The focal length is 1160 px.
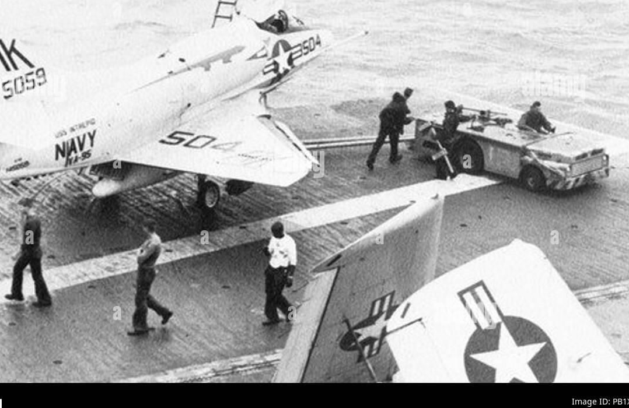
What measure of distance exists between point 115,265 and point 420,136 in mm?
8148

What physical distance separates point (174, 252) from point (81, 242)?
1.59m

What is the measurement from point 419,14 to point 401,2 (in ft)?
5.62

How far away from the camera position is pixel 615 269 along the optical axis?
19628 mm

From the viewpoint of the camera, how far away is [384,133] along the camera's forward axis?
76.8ft

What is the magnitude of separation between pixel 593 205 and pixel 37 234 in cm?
1090

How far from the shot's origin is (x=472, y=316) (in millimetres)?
10315

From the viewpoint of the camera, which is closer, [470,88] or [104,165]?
[104,165]

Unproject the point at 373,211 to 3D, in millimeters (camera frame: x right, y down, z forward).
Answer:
(1094, 147, 21700)

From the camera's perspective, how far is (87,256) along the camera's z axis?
19.1 meters

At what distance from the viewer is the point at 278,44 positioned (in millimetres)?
23966

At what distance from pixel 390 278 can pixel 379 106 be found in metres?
17.7

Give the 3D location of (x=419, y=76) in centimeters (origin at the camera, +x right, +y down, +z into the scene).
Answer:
(354, -431, 3933)

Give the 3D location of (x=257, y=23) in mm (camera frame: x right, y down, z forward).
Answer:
(-1192, -3745, 24031)

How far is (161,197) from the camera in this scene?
21888mm

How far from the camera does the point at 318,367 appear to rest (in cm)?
1035

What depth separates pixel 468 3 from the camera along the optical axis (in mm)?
47964

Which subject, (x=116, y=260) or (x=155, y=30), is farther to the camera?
(x=155, y=30)

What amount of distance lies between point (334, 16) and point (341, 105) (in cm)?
1824

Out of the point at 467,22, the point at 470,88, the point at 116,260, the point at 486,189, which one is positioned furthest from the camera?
the point at 467,22

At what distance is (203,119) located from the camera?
2201cm

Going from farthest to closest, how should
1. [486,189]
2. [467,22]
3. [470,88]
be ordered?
[467,22], [470,88], [486,189]

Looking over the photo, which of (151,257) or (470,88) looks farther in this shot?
(470,88)
